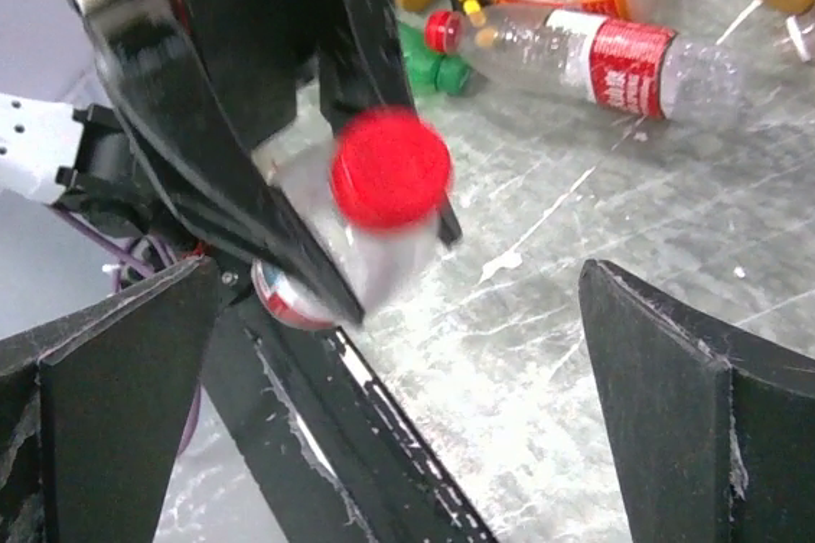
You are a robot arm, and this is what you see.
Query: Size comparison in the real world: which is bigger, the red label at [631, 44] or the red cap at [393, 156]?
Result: the red label
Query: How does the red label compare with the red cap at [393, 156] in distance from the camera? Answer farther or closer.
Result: farther
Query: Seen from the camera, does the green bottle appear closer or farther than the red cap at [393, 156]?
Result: farther
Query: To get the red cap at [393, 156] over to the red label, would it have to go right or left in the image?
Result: right
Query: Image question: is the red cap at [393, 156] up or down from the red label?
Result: down
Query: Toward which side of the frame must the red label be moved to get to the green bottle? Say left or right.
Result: left
